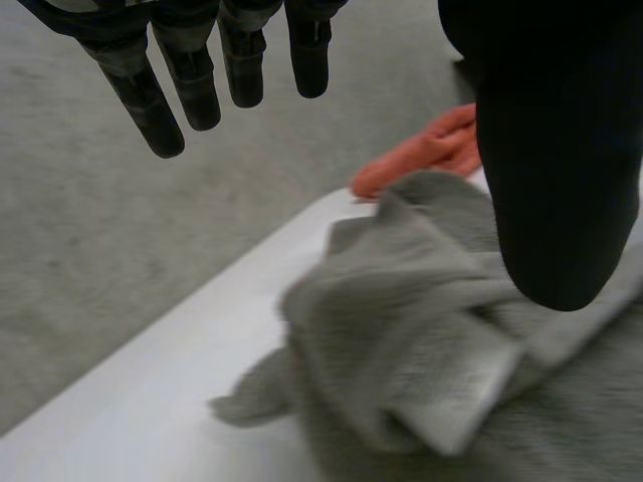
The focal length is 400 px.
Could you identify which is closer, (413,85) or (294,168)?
(294,168)

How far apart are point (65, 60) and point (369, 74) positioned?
2.362 feet

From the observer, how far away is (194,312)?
1.953ft

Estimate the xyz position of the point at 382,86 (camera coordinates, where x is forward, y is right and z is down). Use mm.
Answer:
(1092, 166, -438)

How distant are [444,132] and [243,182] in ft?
1.293

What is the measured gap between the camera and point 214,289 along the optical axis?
651 mm

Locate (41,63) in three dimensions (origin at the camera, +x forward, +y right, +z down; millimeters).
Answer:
(538, -386, -249)

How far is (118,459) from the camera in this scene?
35.9 cm

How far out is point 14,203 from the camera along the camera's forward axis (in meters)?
0.517

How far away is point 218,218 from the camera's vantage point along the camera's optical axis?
2.406ft

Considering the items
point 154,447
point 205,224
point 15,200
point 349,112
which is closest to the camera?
point 154,447

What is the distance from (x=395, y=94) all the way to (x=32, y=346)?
1030 millimetres

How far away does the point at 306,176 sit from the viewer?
894 millimetres

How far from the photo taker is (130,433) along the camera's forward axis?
38.8 centimetres

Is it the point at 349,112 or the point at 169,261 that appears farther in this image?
the point at 349,112

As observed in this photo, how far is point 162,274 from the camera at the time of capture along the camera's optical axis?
65.2cm

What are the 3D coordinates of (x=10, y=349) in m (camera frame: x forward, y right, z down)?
(0.503, -0.402, 0.136)

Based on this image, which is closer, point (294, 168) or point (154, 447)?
point (154, 447)

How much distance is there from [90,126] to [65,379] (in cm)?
36.6

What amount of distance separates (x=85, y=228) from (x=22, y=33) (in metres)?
0.268

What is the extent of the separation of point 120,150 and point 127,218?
10.7cm

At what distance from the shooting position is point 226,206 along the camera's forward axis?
74.7 centimetres

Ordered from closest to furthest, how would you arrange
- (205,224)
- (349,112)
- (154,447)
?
(154,447) → (205,224) → (349,112)
